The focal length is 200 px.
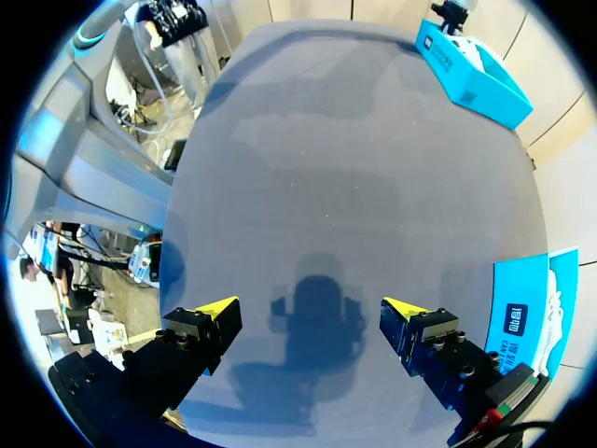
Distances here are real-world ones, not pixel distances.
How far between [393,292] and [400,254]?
59mm

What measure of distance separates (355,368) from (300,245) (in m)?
0.211

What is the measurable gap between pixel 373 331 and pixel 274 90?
0.511 metres

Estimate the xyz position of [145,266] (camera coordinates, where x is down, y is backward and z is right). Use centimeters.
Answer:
(18.3, -70.7, -82.2)

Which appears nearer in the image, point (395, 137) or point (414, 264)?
point (414, 264)

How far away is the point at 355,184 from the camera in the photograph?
0.299 metres

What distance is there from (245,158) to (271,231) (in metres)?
0.146

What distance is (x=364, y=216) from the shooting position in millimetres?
288

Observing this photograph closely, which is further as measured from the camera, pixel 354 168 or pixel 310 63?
pixel 310 63

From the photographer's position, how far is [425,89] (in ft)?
1.129

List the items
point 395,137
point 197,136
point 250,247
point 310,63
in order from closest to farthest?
point 250,247 < point 395,137 < point 197,136 < point 310,63

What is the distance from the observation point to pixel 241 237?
293 millimetres

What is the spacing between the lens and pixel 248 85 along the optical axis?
370 millimetres

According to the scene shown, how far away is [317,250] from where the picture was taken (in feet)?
0.925

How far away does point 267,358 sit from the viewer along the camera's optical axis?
252 millimetres

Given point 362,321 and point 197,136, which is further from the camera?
point 197,136

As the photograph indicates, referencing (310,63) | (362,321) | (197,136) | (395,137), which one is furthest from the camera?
(310,63)

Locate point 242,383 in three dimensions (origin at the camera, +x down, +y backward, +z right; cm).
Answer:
(26.1, -24.3, -11.8)

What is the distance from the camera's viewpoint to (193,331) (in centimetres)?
6.4

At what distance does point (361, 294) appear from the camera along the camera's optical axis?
0.871 ft

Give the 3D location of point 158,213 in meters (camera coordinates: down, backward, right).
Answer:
(-0.062, -0.578, -0.582)

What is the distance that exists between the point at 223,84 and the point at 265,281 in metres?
0.508

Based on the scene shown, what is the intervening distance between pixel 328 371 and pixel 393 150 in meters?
0.384
